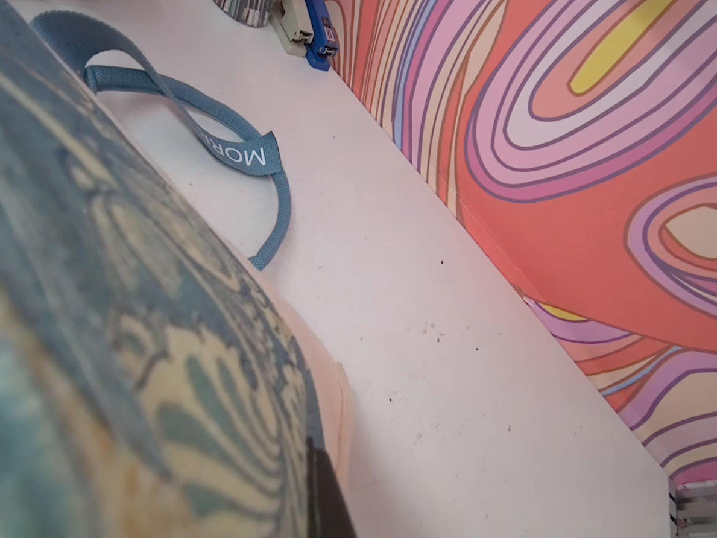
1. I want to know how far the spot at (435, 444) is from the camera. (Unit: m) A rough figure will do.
0.35
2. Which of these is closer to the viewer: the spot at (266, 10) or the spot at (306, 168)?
spot at (306, 168)
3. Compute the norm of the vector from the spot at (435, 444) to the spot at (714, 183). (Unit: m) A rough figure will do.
0.38
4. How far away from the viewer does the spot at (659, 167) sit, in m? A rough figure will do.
0.48
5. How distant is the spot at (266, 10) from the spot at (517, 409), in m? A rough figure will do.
0.52
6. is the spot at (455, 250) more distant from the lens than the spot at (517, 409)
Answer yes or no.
yes
